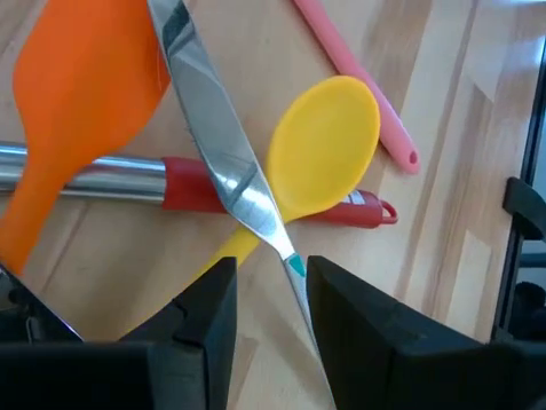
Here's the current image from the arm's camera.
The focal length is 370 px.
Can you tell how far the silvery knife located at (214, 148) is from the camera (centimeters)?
11.8 centimeters
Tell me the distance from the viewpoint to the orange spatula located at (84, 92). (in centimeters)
10.1 centimeters
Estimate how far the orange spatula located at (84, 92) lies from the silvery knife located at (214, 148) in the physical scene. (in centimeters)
4.1 centimeters
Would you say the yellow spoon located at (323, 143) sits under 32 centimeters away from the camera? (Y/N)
Y
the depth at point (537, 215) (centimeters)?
30.0 centimeters
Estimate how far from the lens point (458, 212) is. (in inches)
10.1 inches
